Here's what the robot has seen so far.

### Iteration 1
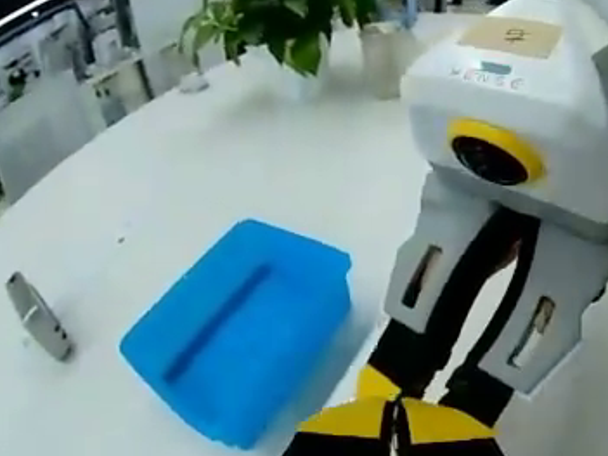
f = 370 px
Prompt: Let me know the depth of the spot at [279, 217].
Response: 420 millimeters

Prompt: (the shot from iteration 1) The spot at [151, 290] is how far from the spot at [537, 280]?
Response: 374 millimeters


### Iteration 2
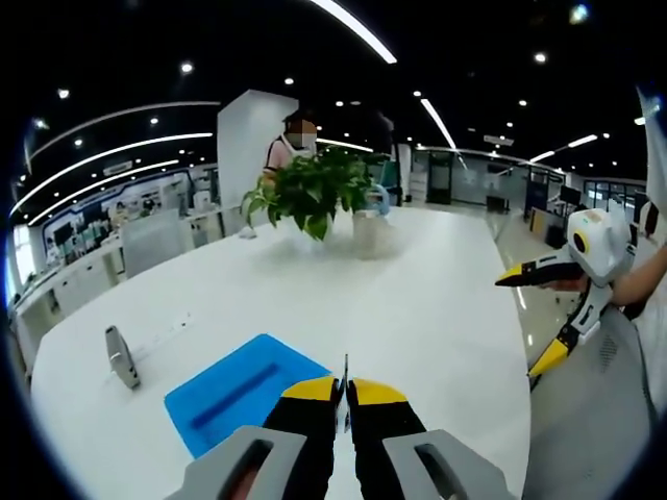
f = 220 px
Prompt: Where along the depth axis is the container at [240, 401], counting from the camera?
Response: 217 millimeters

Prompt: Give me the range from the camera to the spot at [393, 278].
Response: 521 millimeters

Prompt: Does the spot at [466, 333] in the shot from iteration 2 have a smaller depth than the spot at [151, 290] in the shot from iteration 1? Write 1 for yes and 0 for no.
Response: 1


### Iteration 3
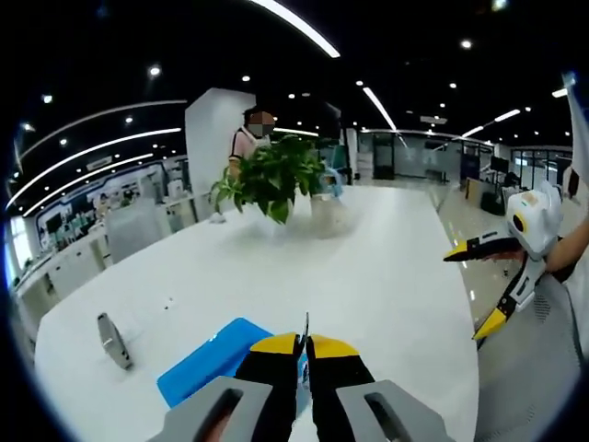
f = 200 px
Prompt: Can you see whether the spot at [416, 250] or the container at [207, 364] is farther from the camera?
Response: The spot at [416, 250]

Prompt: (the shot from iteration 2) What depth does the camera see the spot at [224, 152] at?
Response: 3046 millimeters

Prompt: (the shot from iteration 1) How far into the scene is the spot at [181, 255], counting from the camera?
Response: 411 millimeters

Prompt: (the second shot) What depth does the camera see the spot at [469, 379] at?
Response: 235 millimeters

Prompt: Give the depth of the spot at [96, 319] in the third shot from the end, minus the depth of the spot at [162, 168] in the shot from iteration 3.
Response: -3096 millimeters

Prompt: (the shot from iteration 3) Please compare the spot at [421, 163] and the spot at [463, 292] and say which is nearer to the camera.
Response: The spot at [463, 292]

